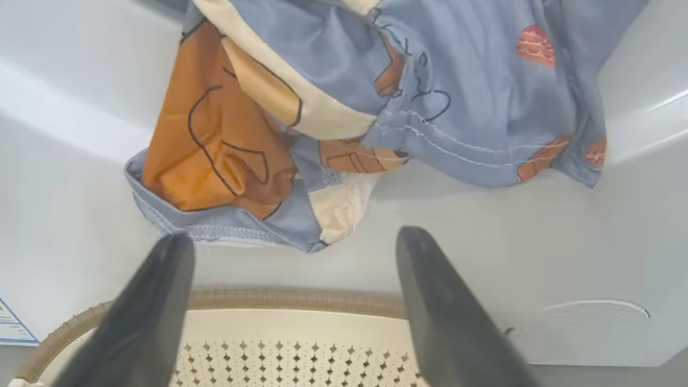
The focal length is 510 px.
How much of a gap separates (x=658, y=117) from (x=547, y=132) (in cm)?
7.0

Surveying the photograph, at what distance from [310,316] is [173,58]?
18.6 centimetres

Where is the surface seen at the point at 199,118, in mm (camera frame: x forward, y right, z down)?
(206, -60, -31)

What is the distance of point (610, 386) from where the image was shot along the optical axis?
446 mm

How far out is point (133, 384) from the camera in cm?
7.4

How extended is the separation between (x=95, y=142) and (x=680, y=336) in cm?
42.7

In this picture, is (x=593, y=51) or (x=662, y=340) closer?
(x=593, y=51)

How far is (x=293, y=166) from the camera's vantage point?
22.8 centimetres

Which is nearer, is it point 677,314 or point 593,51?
point 593,51

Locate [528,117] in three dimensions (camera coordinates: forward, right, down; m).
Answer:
(0.194, 0.068, -0.029)

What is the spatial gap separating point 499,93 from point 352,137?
55 mm

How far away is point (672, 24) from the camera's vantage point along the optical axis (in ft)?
0.69

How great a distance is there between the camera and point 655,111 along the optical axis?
9.16 inches

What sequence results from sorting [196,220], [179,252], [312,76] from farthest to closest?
[196,220], [312,76], [179,252]

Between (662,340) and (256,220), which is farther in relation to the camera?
(662,340)

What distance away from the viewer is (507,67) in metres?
0.18

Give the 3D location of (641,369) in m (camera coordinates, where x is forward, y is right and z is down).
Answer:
(0.457, 0.251, 0.149)

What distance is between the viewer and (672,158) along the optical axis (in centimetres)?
24.3

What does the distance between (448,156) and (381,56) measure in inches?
1.81

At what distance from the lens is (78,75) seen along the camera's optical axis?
21.5 cm

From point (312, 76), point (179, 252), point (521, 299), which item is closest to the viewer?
point (179, 252)

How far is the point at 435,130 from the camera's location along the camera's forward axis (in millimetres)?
191

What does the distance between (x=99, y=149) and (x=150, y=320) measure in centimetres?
18.0
